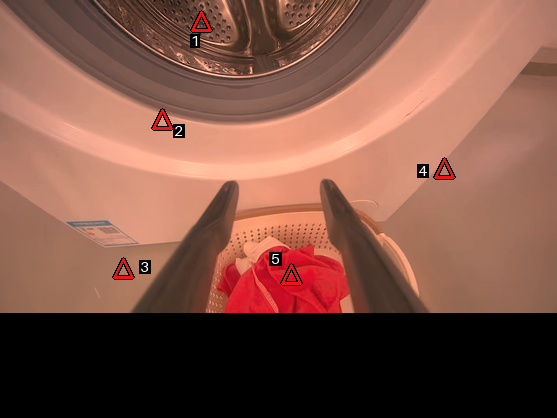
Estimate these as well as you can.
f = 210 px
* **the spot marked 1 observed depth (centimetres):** 47.2
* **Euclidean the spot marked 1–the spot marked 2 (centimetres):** 38.2
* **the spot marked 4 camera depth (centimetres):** 65.3
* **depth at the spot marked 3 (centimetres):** 42.1
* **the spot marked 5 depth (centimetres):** 31.6
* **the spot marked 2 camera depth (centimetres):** 22.6
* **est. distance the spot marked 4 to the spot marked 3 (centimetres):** 89.4
